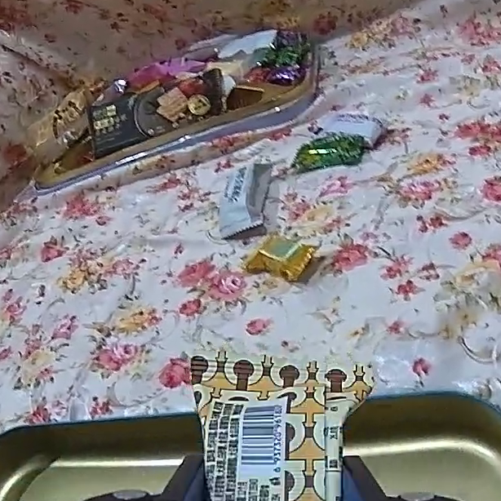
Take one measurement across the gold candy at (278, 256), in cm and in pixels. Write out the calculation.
True size ≈ 3.6 cm
Opposite edges: (253, 251), (309, 263)
Size in the image = √((309 - 253)² + (263 - 251)²) = 57 px
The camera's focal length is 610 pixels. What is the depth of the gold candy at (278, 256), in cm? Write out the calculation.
Depth = focal length × true size / size in the image = 610 × 3.6 / 57 = 38.5 cm
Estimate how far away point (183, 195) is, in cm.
51.4
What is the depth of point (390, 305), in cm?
33.8
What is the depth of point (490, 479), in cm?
26.1
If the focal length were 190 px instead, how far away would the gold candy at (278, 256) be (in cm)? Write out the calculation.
Depth = focal length × true size / size in the image = 190 × 3.6 / 57 = 12.0 cm
